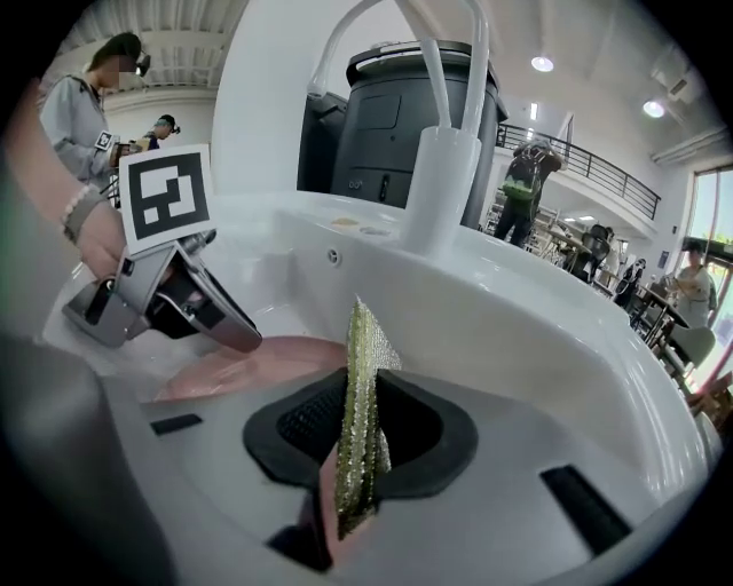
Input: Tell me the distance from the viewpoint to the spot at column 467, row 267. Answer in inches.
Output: 5.4 in.
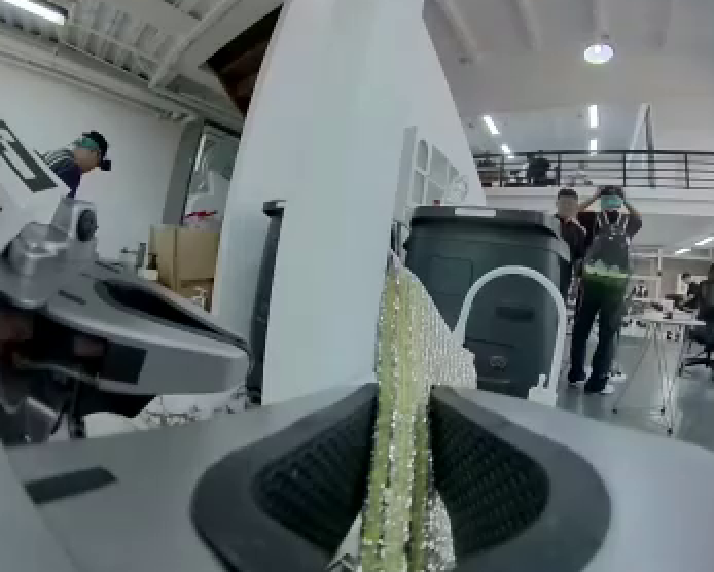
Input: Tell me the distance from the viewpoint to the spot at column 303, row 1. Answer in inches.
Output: 57.6 in.
